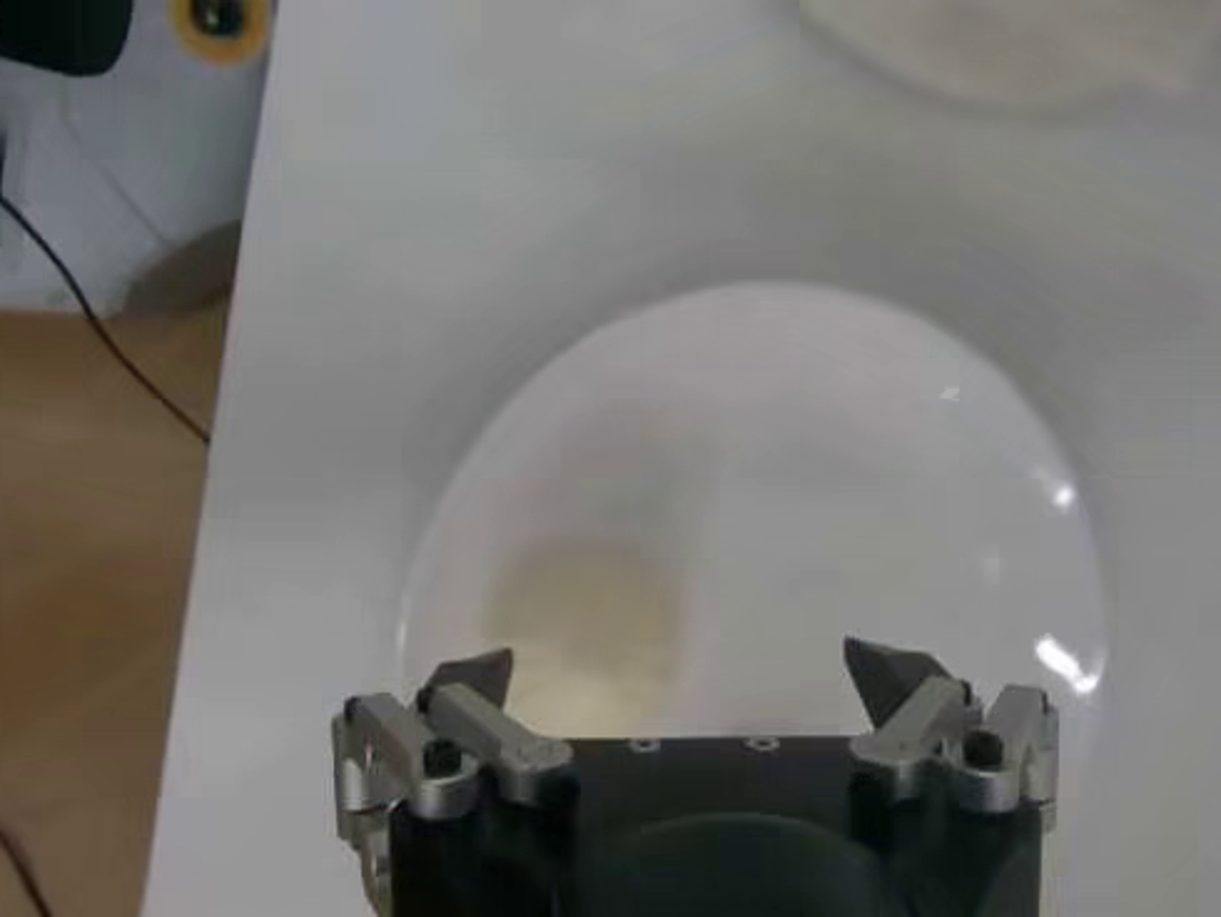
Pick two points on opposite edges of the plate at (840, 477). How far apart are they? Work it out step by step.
True size: about 28.8 cm
Edge pixels: (445, 491), (1093, 541)
Size in the image = sqrt((1093 - 445)^2 + (541 - 491)^2) = 650 px
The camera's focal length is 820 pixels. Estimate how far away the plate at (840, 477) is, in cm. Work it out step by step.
Depth = focal length * true size / size in the image = 820 * 28.8 / 650 = 36.3 cm
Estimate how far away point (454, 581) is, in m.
0.328
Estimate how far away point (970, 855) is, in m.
0.139
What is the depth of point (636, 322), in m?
0.326
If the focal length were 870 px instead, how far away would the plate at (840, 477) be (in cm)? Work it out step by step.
Depth = focal length * true size / size in the image = 870 * 28.8 / 650 = 38.5 cm
